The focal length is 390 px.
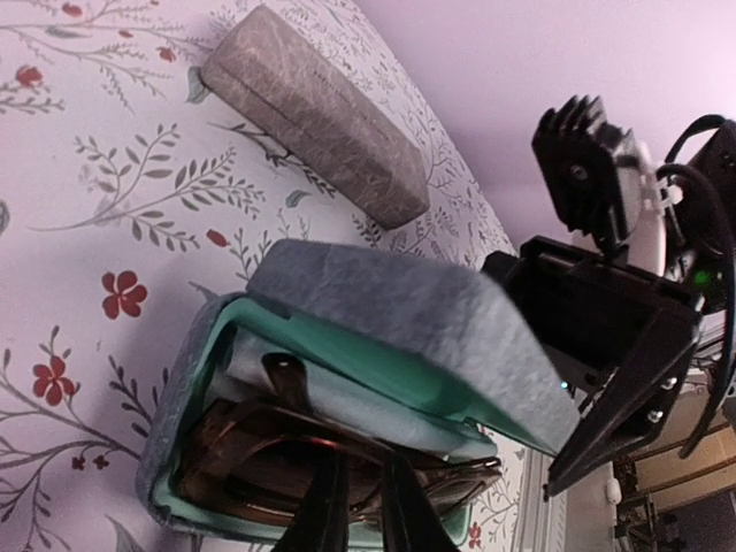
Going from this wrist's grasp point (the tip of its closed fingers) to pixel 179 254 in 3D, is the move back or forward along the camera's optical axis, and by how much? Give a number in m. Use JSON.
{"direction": "forward", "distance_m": 0.036}

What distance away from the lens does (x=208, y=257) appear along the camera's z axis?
0.139 meters

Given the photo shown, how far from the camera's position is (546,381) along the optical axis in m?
0.079

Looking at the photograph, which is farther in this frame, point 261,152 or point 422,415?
point 261,152

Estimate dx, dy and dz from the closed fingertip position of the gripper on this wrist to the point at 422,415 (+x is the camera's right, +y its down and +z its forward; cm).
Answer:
(2.1, 0.2, 4.4)

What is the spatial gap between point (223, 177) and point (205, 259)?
4.4 cm

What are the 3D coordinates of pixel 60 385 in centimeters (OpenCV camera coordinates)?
(-8.1, 3.1, 8.0)

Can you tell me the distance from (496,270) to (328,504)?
0.141 metres

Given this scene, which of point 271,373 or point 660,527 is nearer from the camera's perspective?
point 271,373

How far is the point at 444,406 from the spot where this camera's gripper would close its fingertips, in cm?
5.7

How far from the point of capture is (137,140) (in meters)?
0.130

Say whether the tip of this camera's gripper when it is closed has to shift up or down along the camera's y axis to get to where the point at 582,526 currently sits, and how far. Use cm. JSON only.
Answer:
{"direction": "down", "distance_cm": 27.0}

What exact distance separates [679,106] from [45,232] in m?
0.722

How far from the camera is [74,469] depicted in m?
0.073

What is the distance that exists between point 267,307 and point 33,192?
8.6 centimetres

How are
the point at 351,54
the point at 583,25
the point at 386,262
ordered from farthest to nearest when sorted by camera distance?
the point at 583,25 > the point at 351,54 > the point at 386,262

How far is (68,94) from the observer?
0.357 ft

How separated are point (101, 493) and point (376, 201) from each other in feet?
0.678

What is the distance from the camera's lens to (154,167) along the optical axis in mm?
133

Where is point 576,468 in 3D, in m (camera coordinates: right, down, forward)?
(0.074, 0.069, 0.111)

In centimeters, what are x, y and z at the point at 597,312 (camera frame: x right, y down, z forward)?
(10.7, 1.9, 15.8)

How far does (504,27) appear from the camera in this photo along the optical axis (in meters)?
0.494

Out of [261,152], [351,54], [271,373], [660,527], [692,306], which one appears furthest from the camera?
[660,527]

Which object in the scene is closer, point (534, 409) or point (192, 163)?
point (534, 409)

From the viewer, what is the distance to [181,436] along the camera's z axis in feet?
0.285

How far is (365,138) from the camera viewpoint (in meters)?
0.213

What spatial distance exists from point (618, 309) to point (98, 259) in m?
0.200
